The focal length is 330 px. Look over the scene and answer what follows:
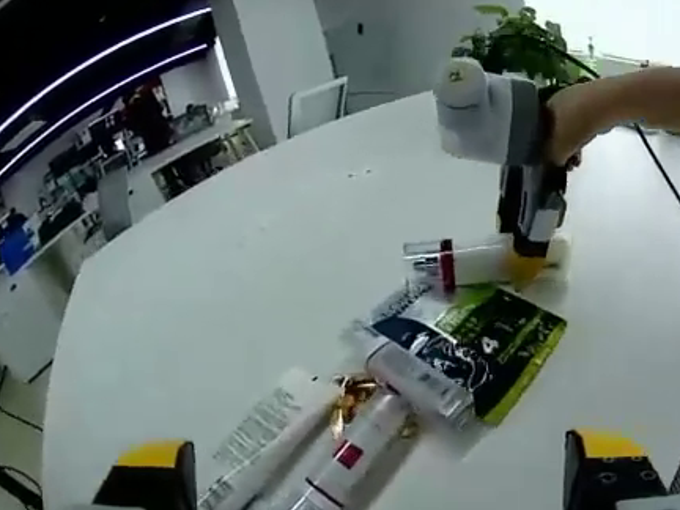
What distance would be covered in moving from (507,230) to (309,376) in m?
0.23

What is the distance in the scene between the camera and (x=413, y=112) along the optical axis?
98.2 centimetres

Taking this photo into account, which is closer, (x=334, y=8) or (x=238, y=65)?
(x=238, y=65)

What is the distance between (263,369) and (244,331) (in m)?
0.07

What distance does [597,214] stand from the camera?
0.34 metres

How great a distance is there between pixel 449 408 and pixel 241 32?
9.572 feet

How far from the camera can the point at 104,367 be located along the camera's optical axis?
1.198 feet

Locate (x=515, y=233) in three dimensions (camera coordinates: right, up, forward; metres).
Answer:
(0.145, 0.020, 0.251)

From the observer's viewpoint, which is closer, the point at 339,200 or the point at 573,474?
the point at 573,474

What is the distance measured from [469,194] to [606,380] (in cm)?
33.1

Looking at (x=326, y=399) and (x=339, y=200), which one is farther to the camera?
(x=339, y=200)

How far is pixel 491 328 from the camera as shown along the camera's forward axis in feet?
0.83

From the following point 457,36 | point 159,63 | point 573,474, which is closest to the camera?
point 573,474

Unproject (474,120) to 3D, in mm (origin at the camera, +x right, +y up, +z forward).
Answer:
(87, 92, 197)

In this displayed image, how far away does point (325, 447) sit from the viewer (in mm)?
213

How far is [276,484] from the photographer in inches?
7.72

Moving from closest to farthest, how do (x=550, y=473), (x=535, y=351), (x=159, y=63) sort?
(x=550, y=473) < (x=535, y=351) < (x=159, y=63)

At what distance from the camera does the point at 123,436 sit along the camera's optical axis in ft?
0.85

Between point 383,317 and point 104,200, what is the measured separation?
206.6cm

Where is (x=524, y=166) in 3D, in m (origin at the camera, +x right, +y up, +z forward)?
(0.131, 0.068, 0.209)

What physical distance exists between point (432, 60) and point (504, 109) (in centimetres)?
291.1

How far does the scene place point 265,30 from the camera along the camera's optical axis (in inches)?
89.57

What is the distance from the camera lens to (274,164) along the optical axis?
0.86 m
